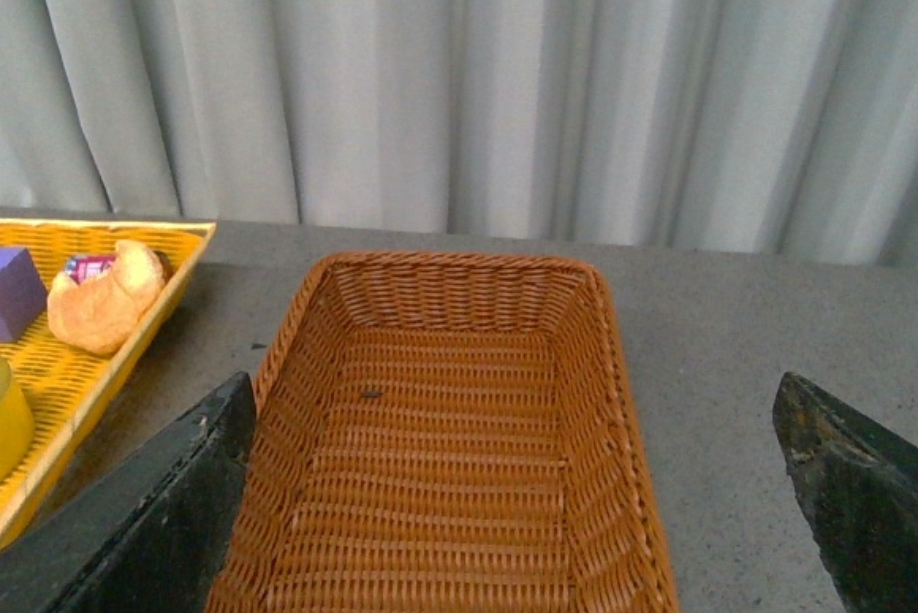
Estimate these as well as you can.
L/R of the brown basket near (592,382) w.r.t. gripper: Right.
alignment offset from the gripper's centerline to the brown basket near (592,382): Right by 9 cm / down by 23 cm.
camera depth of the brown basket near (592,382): 43 cm.
